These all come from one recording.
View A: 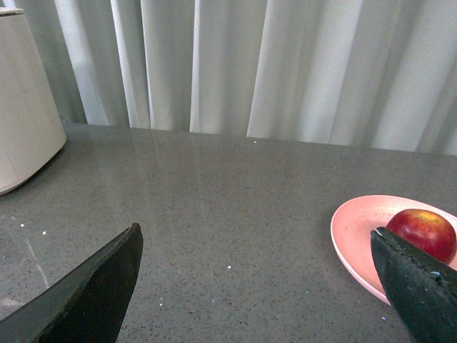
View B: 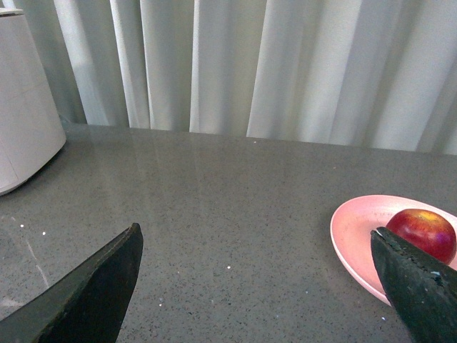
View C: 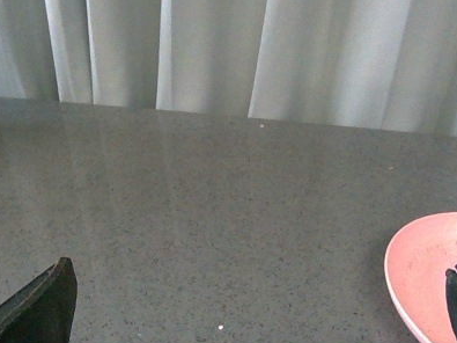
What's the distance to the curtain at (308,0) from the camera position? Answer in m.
about 0.640 meters
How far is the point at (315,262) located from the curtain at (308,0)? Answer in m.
about 0.374 meters
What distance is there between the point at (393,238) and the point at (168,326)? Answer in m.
about 0.225 meters
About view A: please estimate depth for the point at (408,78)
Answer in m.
about 0.600 meters
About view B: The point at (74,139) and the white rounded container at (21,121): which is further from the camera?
the point at (74,139)
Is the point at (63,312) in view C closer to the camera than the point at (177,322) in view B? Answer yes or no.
yes
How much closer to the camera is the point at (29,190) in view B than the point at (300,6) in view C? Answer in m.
0.107 meters
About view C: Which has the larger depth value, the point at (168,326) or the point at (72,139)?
the point at (72,139)
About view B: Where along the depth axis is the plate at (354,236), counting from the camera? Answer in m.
about 0.427 meters
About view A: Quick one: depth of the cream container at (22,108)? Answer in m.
about 0.516 meters
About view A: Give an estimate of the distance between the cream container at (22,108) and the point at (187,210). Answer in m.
about 0.359 meters
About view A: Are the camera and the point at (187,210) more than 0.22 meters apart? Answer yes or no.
yes
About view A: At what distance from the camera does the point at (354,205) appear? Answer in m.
about 0.465 meters
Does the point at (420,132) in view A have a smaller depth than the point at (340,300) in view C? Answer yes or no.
no
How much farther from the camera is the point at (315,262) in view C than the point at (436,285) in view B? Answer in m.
0.381 meters
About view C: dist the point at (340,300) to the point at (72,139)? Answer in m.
about 0.451 meters
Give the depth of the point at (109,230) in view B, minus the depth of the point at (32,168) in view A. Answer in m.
-0.105 meters
